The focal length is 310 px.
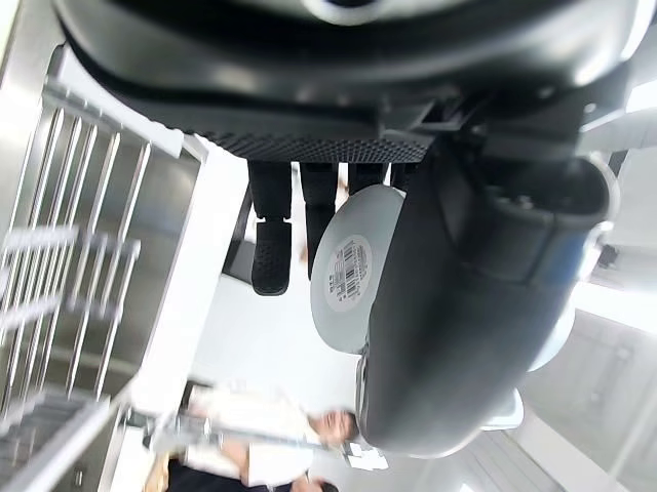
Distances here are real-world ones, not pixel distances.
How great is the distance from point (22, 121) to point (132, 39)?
16.1 centimetres

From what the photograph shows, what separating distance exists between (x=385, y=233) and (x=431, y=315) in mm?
49

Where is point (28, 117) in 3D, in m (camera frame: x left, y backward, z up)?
(0.150, -0.142, 0.068)

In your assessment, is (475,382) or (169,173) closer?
(475,382)

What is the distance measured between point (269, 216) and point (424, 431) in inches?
4.45

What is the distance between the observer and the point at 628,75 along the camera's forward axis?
4.2 centimetres

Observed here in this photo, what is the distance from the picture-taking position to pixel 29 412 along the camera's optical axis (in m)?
0.327

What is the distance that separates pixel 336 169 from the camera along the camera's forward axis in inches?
5.33

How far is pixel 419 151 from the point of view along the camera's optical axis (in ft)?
0.231

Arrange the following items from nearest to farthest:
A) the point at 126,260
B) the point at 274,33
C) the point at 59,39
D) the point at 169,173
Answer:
the point at 274,33 → the point at 59,39 → the point at 126,260 → the point at 169,173

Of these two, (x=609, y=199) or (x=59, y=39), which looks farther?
(x=59, y=39)

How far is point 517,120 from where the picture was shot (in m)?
0.045

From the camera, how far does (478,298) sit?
0.158 feet

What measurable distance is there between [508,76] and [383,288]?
0.139 feet

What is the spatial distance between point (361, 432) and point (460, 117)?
8.0 centimetres

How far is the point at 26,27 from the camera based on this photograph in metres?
0.124

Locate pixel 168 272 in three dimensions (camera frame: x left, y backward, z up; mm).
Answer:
(275, -487, -19)

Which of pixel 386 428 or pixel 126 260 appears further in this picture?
pixel 126 260

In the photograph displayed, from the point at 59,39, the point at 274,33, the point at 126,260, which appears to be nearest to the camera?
the point at 274,33

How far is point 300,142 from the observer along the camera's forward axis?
66 mm

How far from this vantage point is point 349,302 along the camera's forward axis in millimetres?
104

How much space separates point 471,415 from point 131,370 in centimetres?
58.6

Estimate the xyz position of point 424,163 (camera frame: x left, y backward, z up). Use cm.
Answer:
(-1.5, -5.4, 1.7)
